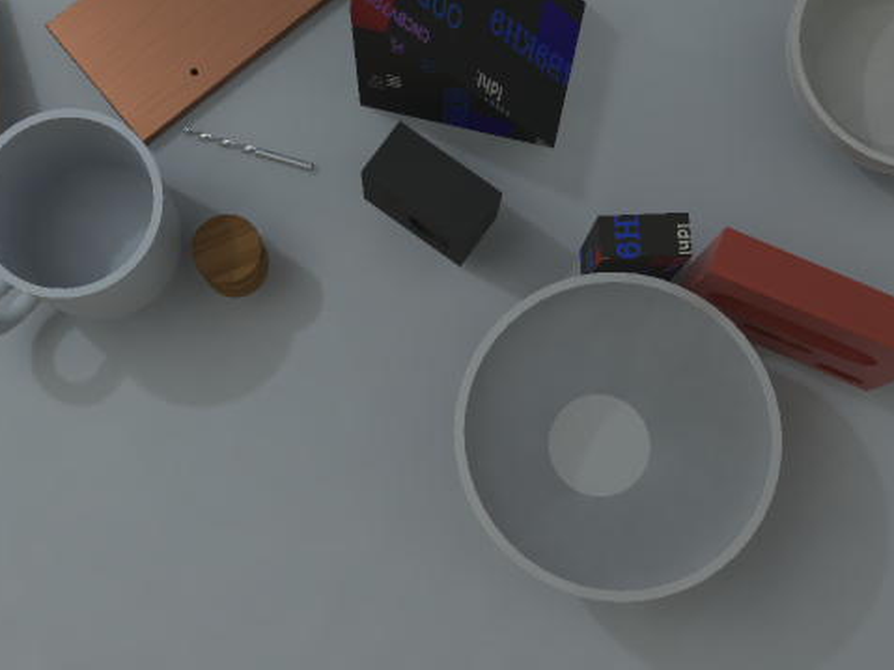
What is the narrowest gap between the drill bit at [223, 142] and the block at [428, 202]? 3.0 cm
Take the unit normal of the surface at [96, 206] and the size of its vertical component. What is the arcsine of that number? 90 deg
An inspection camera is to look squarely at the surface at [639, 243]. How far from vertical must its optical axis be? 0 deg
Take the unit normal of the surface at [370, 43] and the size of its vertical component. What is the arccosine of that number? 90 deg
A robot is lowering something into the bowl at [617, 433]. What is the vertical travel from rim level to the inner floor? 6.8 cm
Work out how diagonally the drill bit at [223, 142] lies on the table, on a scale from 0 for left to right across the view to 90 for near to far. 16 deg
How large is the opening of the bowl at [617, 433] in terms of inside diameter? 13.6 cm
